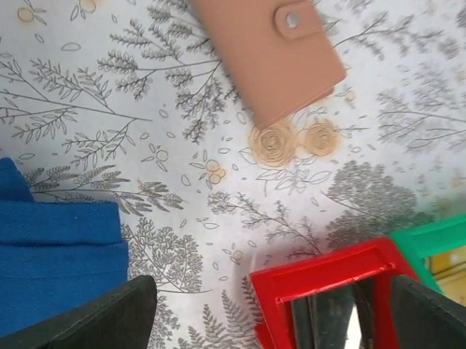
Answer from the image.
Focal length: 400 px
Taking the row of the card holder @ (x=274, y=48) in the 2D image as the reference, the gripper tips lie below it.
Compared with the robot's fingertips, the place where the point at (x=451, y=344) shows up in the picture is lower.
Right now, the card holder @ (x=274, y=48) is 18.8 cm from the gripper tips.
